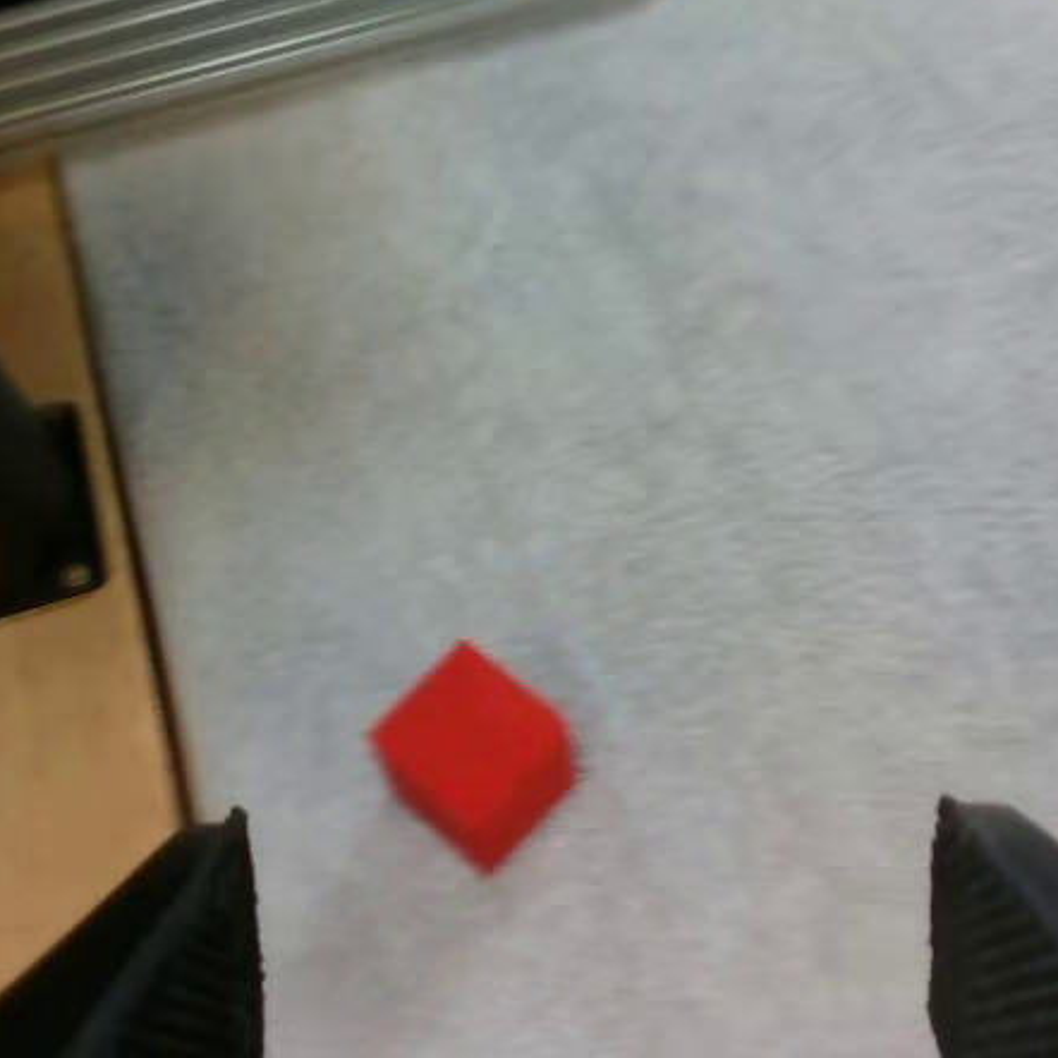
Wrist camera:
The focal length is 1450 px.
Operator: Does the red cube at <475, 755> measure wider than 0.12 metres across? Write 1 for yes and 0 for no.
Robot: 0
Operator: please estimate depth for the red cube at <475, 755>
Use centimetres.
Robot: approximately 37.9 centimetres
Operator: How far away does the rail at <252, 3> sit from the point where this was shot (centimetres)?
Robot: approximately 59.6 centimetres
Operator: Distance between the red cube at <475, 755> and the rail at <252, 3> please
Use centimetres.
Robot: approximately 35.9 centimetres
